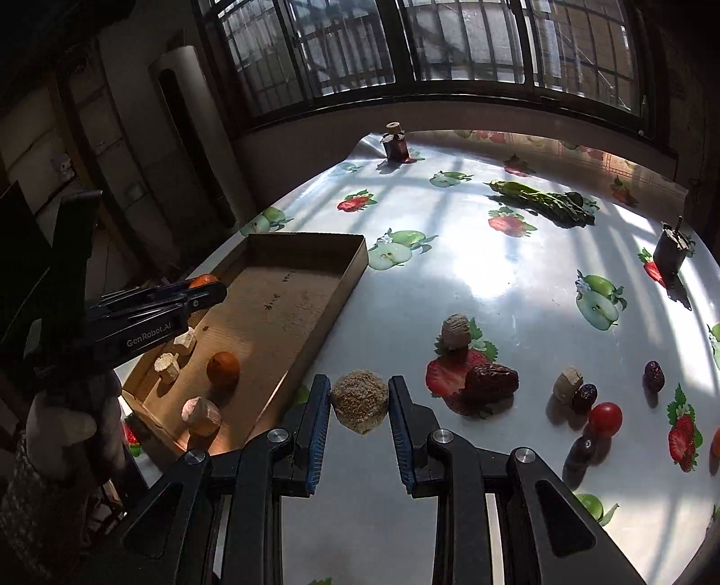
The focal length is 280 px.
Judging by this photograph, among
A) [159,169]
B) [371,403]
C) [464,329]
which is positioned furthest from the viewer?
[159,169]

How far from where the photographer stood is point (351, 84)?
1159mm

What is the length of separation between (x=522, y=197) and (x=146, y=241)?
82.85 inches

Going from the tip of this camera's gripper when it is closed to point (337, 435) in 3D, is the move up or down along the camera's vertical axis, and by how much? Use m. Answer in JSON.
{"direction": "down", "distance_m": 0.060}

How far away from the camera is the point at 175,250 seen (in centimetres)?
171.2

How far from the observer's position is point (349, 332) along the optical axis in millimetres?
268

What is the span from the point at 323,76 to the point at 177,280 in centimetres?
173.4

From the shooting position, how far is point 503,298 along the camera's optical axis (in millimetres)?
251

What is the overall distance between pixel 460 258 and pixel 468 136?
1.449ft

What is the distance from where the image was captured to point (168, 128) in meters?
1.26

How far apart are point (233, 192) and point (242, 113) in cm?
65.1

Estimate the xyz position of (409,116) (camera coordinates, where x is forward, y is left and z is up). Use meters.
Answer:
(1.045, -0.251, 0.912)

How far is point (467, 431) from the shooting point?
0.584 feet

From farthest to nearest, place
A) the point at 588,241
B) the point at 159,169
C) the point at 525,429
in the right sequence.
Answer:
1. the point at 159,169
2. the point at 588,241
3. the point at 525,429

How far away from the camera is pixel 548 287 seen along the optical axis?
24.6 cm

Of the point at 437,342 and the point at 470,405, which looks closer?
the point at 470,405

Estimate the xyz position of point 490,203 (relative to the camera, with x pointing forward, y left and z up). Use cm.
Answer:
(38.1, -21.6, 17.2)

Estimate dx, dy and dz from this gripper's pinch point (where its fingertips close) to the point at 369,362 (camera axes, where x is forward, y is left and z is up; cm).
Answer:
(11.1, -1.1, -0.9)

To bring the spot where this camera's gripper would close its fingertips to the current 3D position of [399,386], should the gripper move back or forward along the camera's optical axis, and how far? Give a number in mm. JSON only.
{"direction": "back", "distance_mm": 24}

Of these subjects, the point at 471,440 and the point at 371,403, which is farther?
the point at 471,440

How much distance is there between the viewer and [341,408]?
0.342ft

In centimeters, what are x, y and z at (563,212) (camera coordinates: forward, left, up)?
(30.8, -31.1, 14.7)

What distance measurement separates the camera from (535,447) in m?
0.15

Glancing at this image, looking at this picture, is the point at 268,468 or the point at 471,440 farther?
the point at 471,440

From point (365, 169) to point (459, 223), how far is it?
0.33 m

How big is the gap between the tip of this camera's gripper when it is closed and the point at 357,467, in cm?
9.2

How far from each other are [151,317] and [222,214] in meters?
1.94
